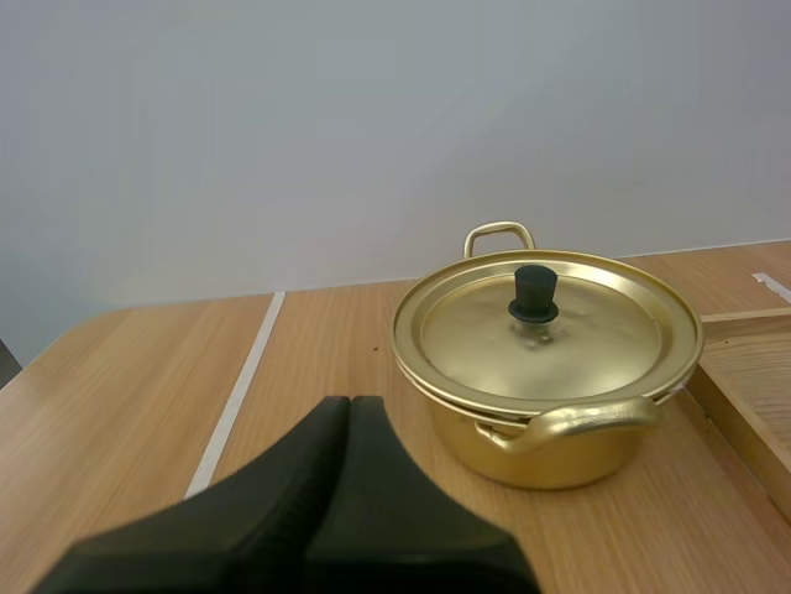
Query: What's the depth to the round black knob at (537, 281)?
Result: 26.2 centimetres
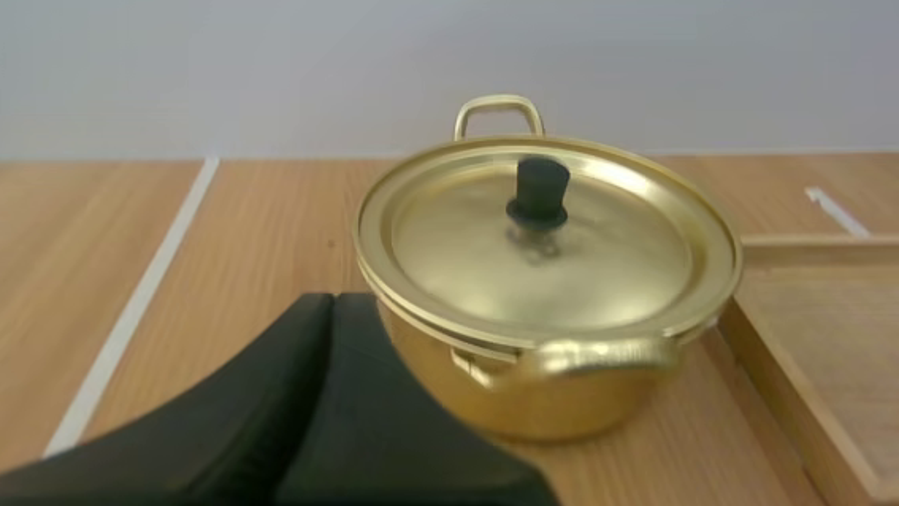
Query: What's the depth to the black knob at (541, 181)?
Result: 26.7 centimetres
